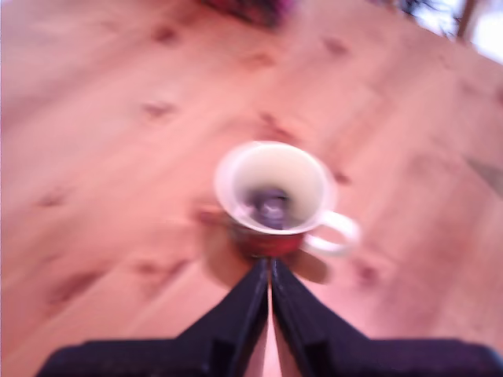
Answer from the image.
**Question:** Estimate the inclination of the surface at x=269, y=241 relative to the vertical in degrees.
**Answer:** about 6°

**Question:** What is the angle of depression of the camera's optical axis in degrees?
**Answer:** about 55°

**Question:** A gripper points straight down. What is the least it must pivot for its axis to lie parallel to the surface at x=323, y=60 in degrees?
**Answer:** about 90°

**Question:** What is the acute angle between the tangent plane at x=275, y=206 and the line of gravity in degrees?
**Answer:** about 84°

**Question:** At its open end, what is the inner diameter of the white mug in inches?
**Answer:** about 3.0 inches

